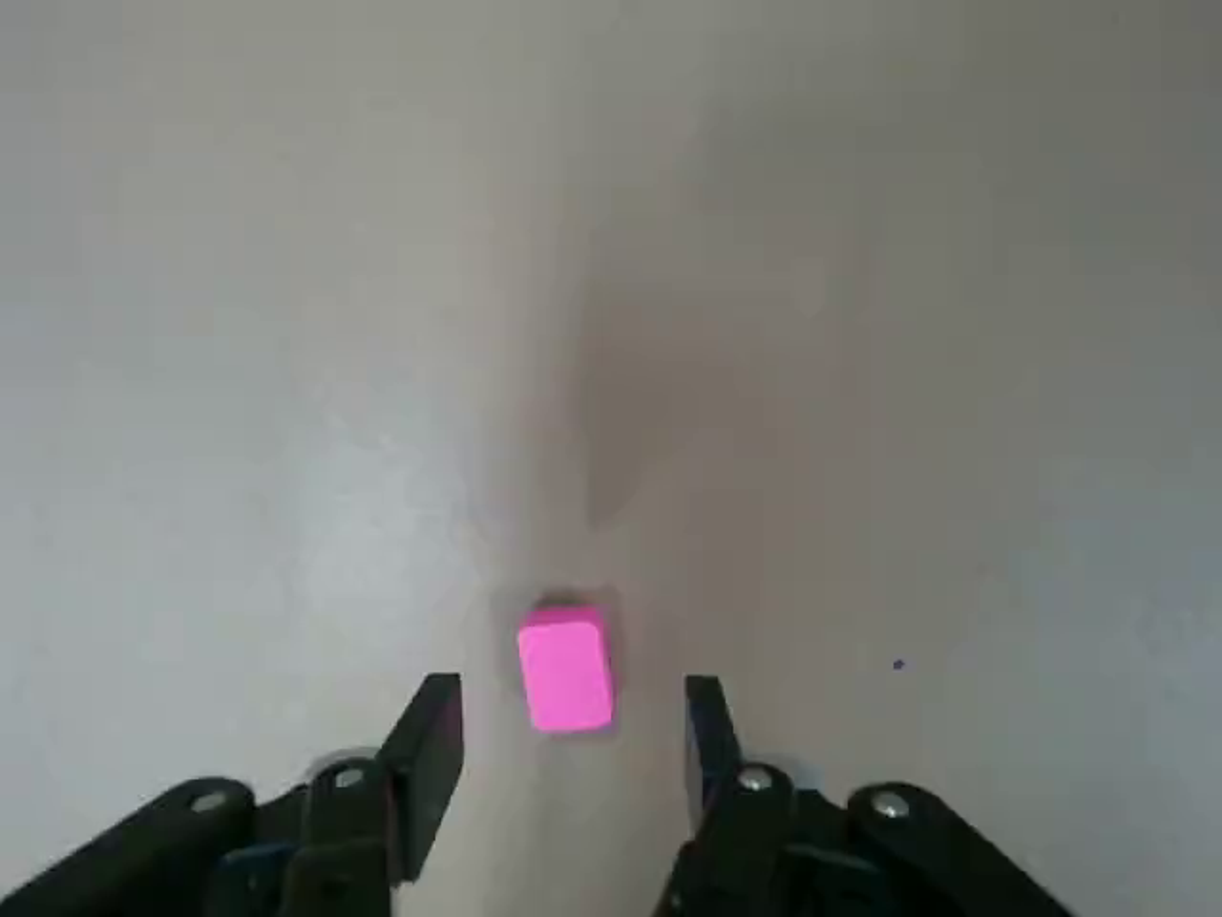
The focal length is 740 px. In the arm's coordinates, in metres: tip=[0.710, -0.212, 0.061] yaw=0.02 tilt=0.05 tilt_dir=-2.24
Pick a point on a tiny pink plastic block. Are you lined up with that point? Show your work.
Tiny pink plastic block: at (562, 640)
Where the gripper would land: (593, 623)
Offset right in the picture ≈ -0.008 m
Offset up in the picture ≈ -0.005 m
Picture right, in the arm's axes = (cos(yaw), sin(yaw)) = (cos(0.02), sin(0.02)) = (1.000, 0.020)
Picture up, in the arm's axes = (-sin(yaw), cos(yaw)) = (-0.020, 1.000)
Move = offset right × picture right + offset up × picture up = -0.008 × (1.000, 0.020) + (-0.005) × (-0.020, 1.000) = (-0.008, -0.005) m
Target = tip + move = (0.710, -0.212) + (-0.008, -0.005) = (0.702, -0.217) m
Distance to move = √((-0.008)² + (-0.005)²) = 0.009 m
Lined up (within 0.02 m)? 0.009 < 0.02, so yes
